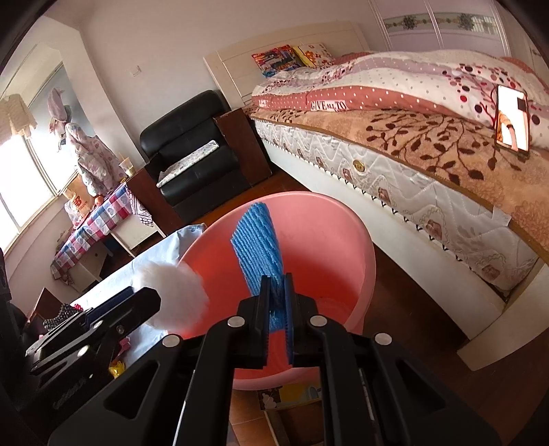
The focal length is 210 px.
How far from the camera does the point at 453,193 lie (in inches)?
10.06

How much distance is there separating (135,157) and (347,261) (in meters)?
2.047

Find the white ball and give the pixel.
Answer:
(172, 294)

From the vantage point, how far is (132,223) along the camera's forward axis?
1336 mm

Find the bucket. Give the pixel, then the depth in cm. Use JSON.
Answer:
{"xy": [343, 219], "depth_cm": 20.8}

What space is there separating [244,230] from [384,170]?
39.0 cm

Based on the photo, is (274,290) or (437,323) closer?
(274,290)

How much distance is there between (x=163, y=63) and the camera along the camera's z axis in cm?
129.6

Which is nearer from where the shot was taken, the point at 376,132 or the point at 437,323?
the point at 376,132

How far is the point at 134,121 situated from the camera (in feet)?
4.844

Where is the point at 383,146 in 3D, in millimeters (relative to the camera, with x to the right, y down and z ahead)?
(215, -160, 363)

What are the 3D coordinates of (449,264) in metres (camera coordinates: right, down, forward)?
(0.368, 0.081, 0.330)

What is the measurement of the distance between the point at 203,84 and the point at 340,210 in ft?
6.521

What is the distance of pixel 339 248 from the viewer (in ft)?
0.842

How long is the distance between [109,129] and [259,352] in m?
2.186

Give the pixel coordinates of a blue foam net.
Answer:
(257, 247)

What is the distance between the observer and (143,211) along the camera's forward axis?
125.5 centimetres

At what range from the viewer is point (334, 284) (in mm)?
315

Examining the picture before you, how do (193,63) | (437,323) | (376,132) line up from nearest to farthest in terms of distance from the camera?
1. (376,132)
2. (437,323)
3. (193,63)

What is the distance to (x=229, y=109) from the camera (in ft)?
5.381
